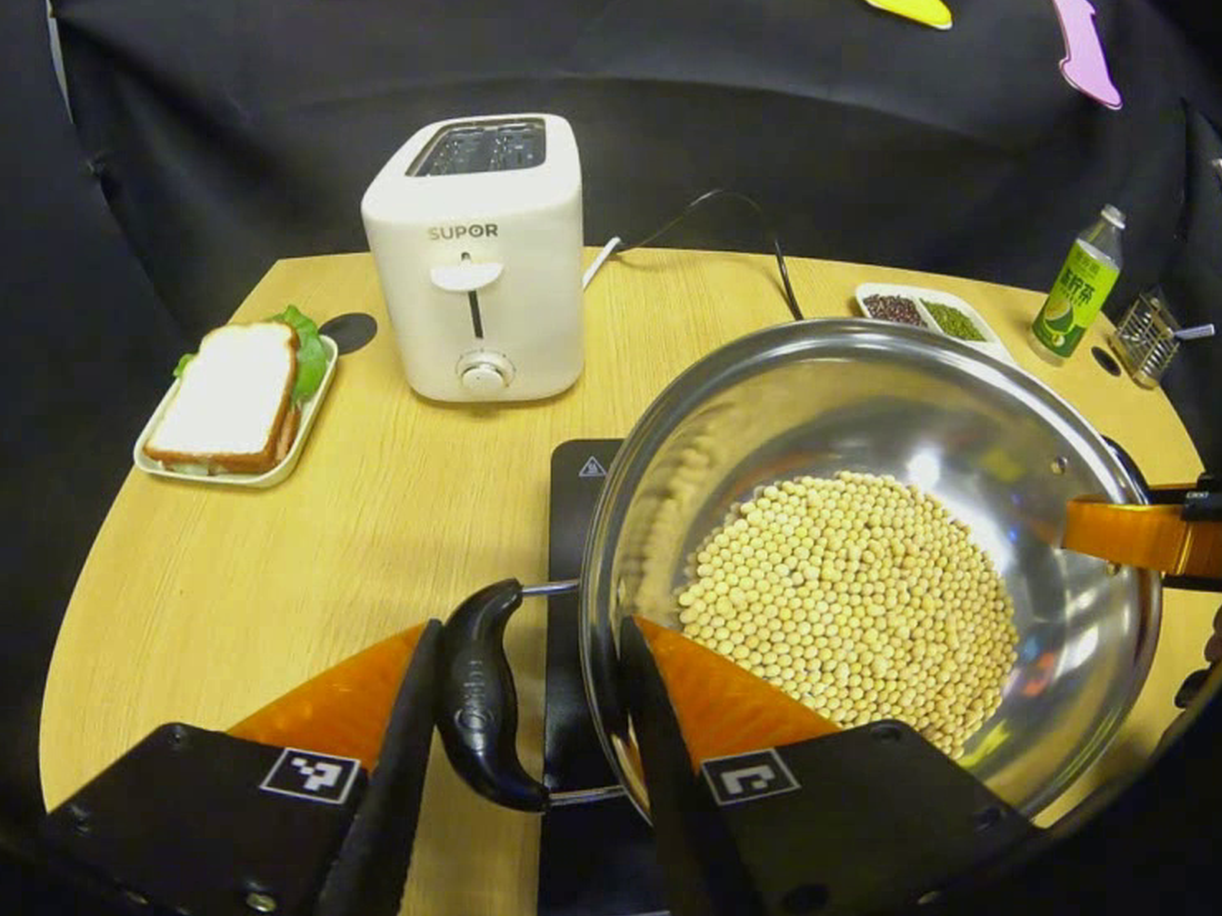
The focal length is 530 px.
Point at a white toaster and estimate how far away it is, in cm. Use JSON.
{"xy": [473, 192], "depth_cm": 23.3}
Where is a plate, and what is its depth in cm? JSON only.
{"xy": [149, 465], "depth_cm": 26.8}
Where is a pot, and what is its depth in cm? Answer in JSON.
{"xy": [834, 395], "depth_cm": 20.6}
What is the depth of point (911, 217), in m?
0.541
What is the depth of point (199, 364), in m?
0.303
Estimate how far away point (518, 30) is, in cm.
37.4
